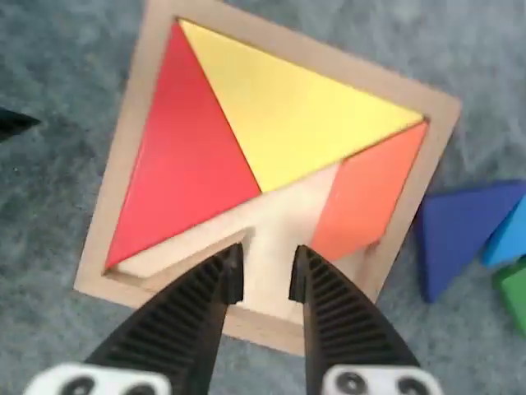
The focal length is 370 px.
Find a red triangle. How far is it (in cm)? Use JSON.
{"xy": [192, 174], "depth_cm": 14.4}
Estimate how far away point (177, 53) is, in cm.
13.5
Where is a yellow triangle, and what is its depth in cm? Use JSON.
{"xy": [297, 121], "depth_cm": 14.2}
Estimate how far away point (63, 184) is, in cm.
15.0
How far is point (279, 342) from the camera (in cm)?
16.2
